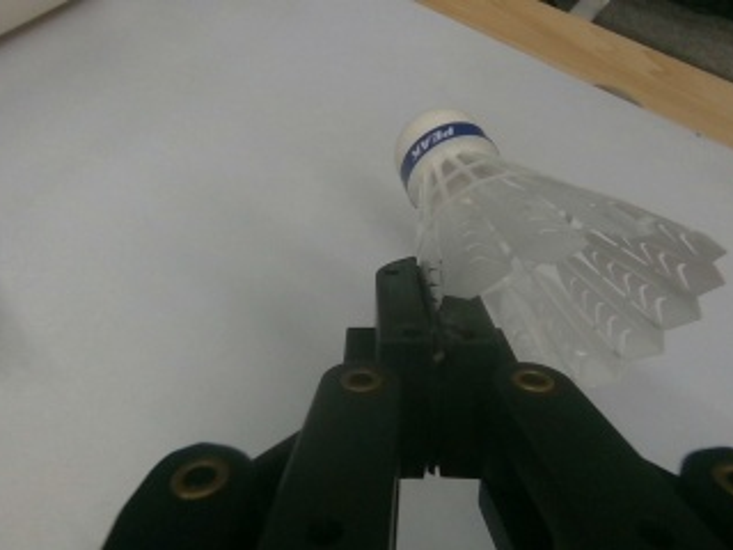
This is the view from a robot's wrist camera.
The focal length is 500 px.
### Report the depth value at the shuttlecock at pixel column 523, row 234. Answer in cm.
10.7 centimetres.

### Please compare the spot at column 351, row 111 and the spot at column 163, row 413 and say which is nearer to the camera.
The spot at column 163, row 413.

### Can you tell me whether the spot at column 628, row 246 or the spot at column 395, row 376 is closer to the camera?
The spot at column 395, row 376.

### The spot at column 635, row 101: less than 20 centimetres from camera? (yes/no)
No.

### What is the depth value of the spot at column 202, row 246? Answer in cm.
21.9 centimetres.

